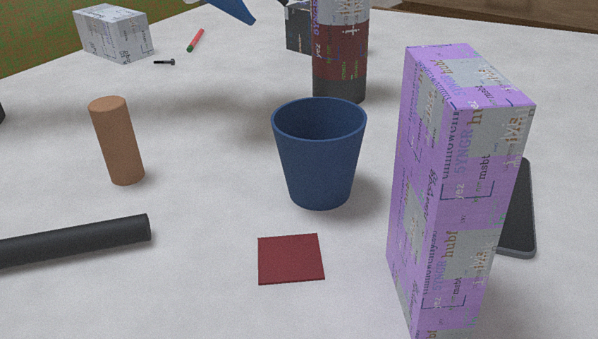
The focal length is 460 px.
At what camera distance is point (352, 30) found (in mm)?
568

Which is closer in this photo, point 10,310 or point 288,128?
point 10,310

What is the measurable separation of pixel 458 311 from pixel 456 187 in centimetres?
10.2

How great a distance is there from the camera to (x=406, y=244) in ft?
1.037

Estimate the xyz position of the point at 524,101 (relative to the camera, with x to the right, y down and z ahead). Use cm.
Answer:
(10.7, -3.2, 21.7)

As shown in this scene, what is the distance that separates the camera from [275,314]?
0.342 metres

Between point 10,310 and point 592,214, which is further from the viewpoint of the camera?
point 592,214

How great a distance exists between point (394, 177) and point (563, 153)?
285 mm

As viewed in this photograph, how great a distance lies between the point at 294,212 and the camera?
0.441 metres

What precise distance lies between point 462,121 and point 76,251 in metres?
0.334

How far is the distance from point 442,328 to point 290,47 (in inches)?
24.43

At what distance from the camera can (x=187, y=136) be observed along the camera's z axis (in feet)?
1.883

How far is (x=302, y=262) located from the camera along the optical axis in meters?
0.383

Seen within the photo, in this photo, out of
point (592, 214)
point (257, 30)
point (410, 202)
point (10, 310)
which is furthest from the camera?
point (257, 30)

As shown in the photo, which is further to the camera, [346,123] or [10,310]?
[346,123]

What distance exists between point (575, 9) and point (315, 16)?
1028 millimetres

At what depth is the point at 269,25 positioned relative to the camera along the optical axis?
95.9cm

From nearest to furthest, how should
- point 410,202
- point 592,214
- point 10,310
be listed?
point 410,202, point 10,310, point 592,214

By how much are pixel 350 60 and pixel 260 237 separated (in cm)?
28.9

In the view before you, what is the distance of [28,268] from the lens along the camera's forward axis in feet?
1.287

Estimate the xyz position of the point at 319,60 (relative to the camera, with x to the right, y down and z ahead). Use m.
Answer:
(0.027, -0.143, 0.600)

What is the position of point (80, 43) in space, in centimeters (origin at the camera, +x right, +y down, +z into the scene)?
(-48.9, -28.1, 101.9)

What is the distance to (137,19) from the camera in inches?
30.85
